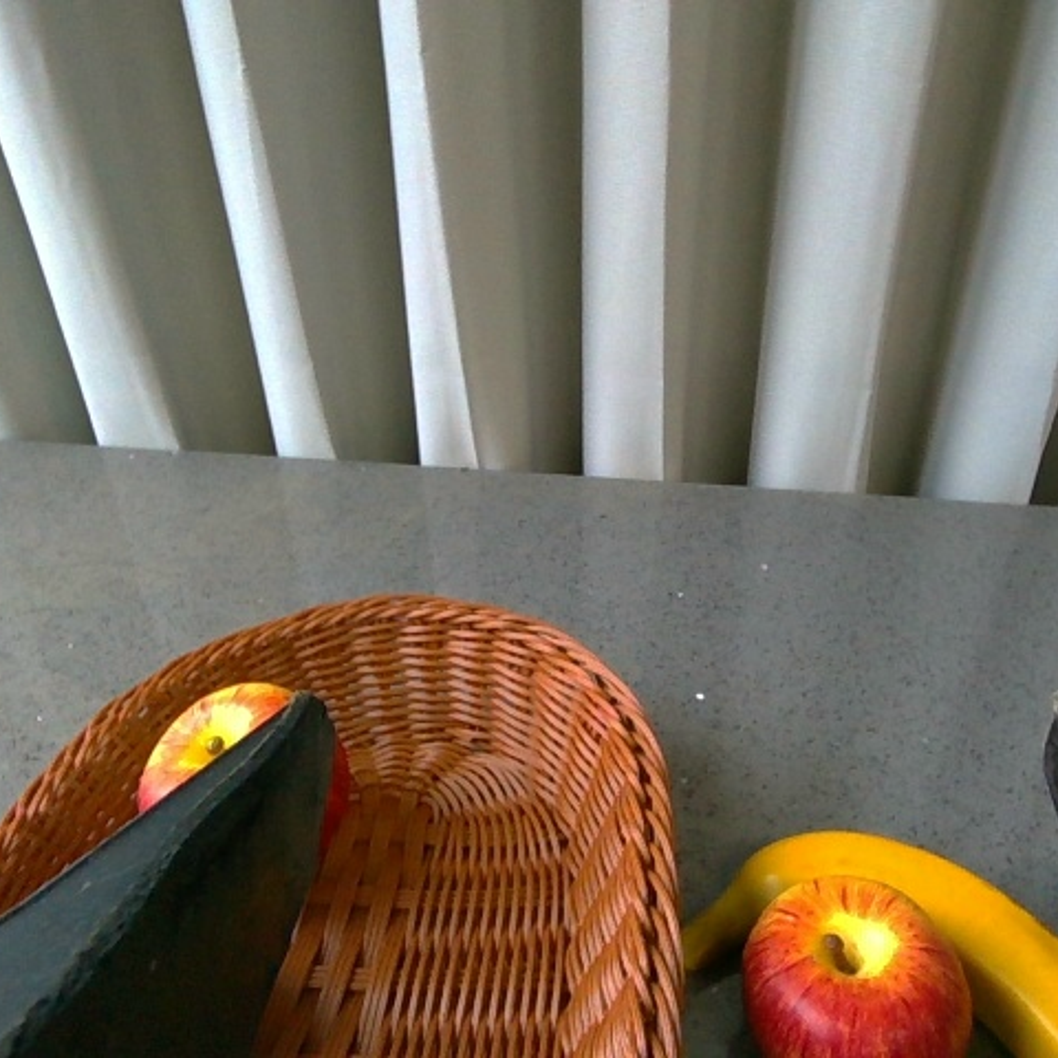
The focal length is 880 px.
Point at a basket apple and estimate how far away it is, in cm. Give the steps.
Location: (854, 975)
Opposite edges: (743, 966), (959, 966)
Size in the image = 959 - 743 = 216 px
Real size ≈ 6.9 cm
Depth = focal length × real size / size in the image = 880 × 6.9 / 216 = 28.1 cm
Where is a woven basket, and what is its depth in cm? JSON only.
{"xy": [492, 913], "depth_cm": 33.6}
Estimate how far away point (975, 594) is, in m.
0.554
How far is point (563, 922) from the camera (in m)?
0.335
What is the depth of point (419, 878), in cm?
34.7
